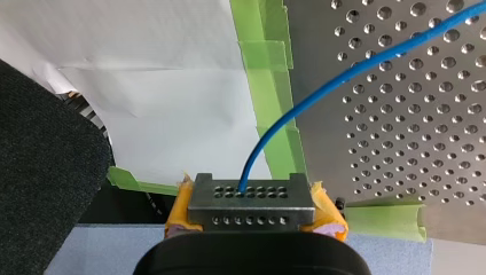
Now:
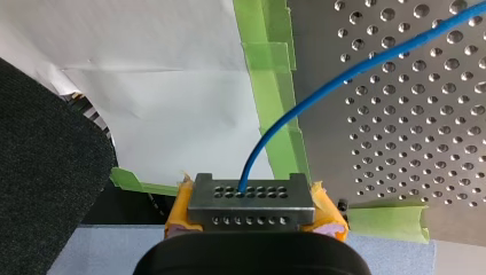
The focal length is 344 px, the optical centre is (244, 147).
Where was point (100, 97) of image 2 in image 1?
[97, 96]
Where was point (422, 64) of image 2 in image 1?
[419, 63]
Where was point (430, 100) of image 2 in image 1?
[427, 98]
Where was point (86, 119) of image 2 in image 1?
[83, 118]
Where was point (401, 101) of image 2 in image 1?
[398, 100]
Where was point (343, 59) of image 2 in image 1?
[340, 57]
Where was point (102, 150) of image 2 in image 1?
[99, 149]
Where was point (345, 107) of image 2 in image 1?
[342, 105]
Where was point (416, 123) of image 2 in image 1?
[413, 121]
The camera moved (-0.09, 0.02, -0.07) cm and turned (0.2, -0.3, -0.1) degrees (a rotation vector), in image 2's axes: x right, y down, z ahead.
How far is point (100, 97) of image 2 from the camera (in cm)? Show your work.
Match in image 1: (97, 96)
Lens distortion: small
With the camera's turn undone = (97, 96) rotated by (-0.2, 0.3, 0.1) degrees = (99, 97)
Disparity in x = 99 - 100 = -1 px, too small to triangulate
Depth ≈ 44.8 cm
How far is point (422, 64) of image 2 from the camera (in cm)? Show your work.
Match in image 1: (419, 63)
Lens distortion: small
With the camera's turn undone = (419, 63) rotated by (-0.2, 0.3, 0.1) degrees = (421, 64)
Disparity in x = 421 - 422 = -1 px, too small to triangulate
Depth ≈ 24.6 cm
